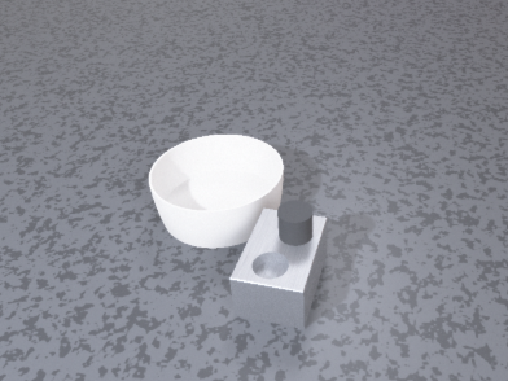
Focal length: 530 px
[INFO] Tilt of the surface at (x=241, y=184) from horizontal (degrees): 0°
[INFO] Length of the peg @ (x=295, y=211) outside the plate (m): 0.022 meters
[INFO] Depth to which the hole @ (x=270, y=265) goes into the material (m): 0.010 meters
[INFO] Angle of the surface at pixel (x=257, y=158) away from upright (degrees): 6°
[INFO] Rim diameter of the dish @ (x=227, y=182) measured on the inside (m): 0.114 meters
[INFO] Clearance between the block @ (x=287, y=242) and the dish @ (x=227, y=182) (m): 0.007 meters
